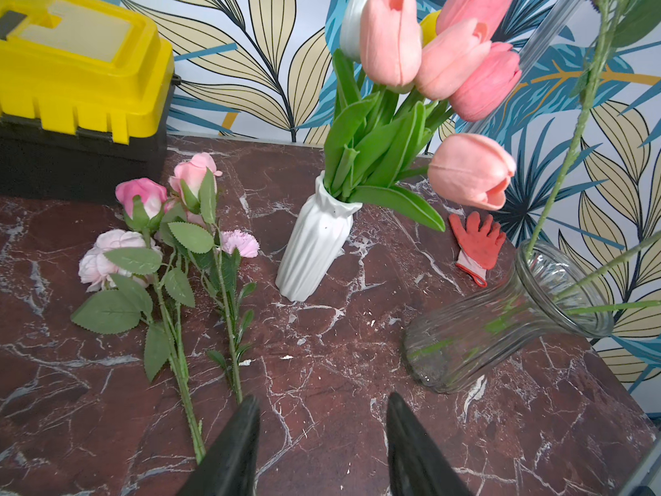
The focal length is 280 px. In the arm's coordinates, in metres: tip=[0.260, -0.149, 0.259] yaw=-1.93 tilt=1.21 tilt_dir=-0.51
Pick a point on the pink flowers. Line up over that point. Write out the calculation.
Pink flowers: at (165, 223)
Where the gripper would land: (227, 467)
Gap right in the picture ≈ -0.121 m
Gap up in the picture ≈ 0.201 m
Picture right, in the arm's axes = (cos(yaw), sin(yaw)) = (cos(-1.93), sin(-1.93)) = (-0.352, -0.936)
Picture up, in the arm's axes = (-sin(yaw), cos(yaw)) = (0.936, -0.352)
Move = gap right × picture right + gap up × picture up = -0.121 × (-0.352, -0.936) + 0.201 × (0.936, -0.352) = (0.231, 0.043) m
New position = tip + move = (0.260, -0.149) + (0.231, 0.043) = (0.491, -0.106) m
Length of the move = √(0.231² + 0.043²) = 0.235 m
Lined up before moving (within 0.02 m)? 0.235 ≥ 0.02, so no
